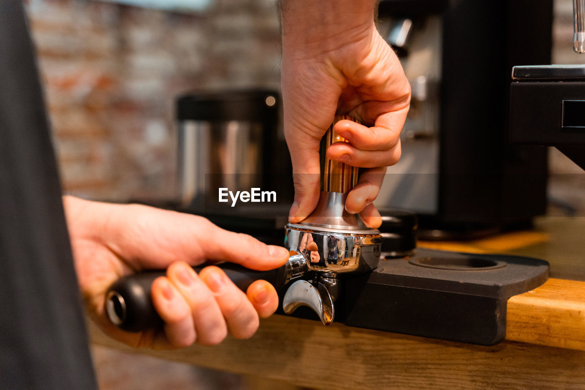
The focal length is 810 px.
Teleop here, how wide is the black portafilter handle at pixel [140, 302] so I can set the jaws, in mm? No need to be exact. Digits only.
34
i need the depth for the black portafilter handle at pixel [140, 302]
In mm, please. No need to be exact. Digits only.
502
